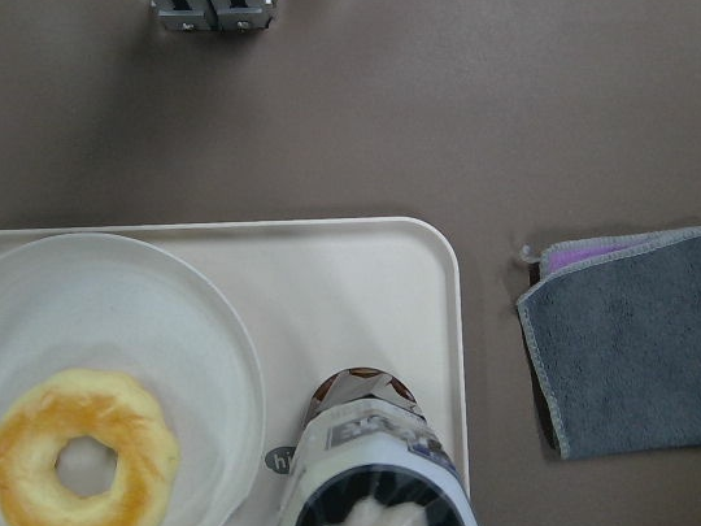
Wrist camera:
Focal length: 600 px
how far is it the spot at pixel (129, 69) to the spot at pixel (148, 213)
A. 0.089 m
B. 0.171 m
A.
Depth of the spot at pixel (129, 69) from the viewer?
A. 0.360 m
B. 0.209 m
A.
Next, the distance between the spot at pixel (146, 40) and the spot at pixel (447, 13).
A. 0.368 m
B. 0.185 m
B.
Depth estimate for the spot at pixel (148, 213), please.
A. 0.204 m
B. 0.357 m
C. 0.117 m
B.
How far is the spot at pixel (334, 331) from where the picture was taken?
A. 0.920 m
B. 1.474 m
C. 0.574 m
D. 0.358 m
D.
Check whether the distance from the camera to the spot at pixel (21, 460) is below 0.14 m.
A. Yes
B. No
B.
